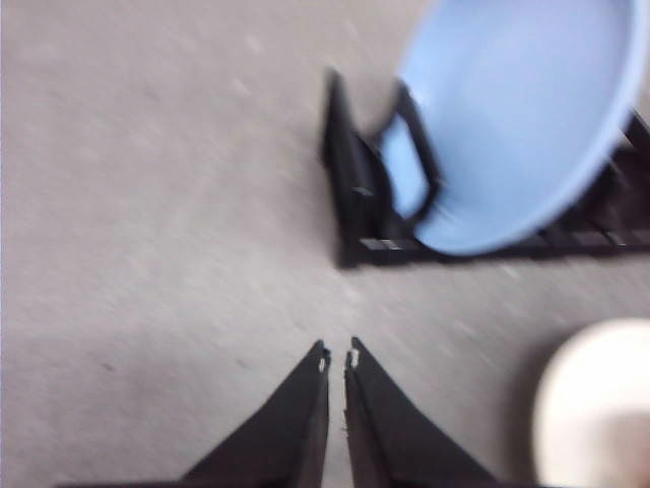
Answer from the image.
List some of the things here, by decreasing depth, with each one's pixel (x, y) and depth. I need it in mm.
1. black dish rack: [612, 217], 356 mm
2. light blue plate: [522, 105], 297 mm

